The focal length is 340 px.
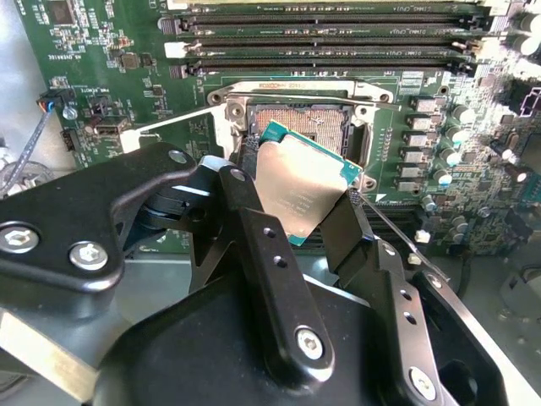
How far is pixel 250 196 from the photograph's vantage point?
0.105 meters

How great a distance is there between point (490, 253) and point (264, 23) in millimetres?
232

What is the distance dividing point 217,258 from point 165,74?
5.24 inches

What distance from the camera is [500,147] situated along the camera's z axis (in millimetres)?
195

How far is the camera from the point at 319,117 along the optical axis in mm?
194

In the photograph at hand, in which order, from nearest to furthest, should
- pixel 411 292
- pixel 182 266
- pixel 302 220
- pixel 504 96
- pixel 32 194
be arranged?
pixel 32 194 → pixel 411 292 → pixel 302 220 → pixel 504 96 → pixel 182 266

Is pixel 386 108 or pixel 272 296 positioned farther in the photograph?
pixel 386 108

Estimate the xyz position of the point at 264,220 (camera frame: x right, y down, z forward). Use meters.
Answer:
(-0.001, 0.005, 0.091)

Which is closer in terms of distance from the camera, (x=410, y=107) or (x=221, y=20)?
(x=221, y=20)

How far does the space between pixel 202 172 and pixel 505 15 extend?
0.156 meters

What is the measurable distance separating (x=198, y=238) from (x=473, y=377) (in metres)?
0.090

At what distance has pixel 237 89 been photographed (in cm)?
18.7

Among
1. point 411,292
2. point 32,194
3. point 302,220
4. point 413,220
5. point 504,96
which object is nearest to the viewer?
point 32,194

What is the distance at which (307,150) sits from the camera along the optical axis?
14.3 cm

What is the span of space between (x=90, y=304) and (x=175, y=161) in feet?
0.172

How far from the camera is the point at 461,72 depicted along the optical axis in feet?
0.549

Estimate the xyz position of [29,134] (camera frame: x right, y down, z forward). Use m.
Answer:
(-0.162, -0.045, 0.223)

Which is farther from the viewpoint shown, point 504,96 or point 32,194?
point 504,96

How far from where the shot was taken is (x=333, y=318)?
0.080 metres

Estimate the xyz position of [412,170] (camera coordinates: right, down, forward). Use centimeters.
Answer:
(8.8, -1.9, 20.7)

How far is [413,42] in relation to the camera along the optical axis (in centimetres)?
16.9

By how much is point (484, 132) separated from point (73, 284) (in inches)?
8.79

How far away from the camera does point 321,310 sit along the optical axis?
0.080 m
